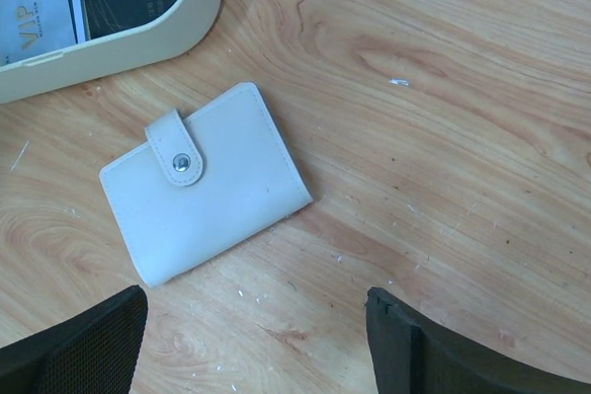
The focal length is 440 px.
Right or left: which way to slide the gripper toward the card holder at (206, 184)?
A: right
B: left
B
What's the approach-axis offset to the card holder from the fingertips?
A: 9.2 cm
B: 17.0 cm
A
